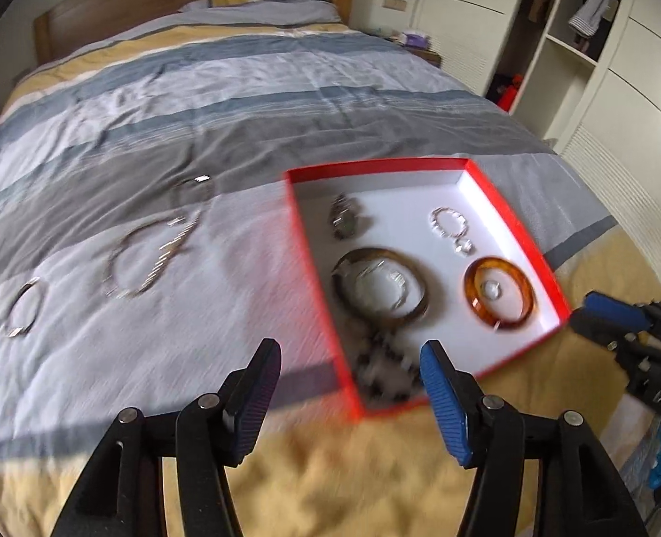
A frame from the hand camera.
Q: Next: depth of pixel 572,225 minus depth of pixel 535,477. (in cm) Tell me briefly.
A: Relative to pixel 535,477, pixel 572,225 is further back by 16.6 centimetres.
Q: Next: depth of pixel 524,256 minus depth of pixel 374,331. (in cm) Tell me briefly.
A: Relative to pixel 374,331, pixel 524,256 is further back by 3.4 centimetres.
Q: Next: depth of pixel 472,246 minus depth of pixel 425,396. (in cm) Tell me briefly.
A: Relative to pixel 425,396, pixel 472,246 is further back by 8.2 centimetres.
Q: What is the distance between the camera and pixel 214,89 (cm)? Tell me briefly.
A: The distance from the camera to pixel 214,89 is 44.3 centimetres.
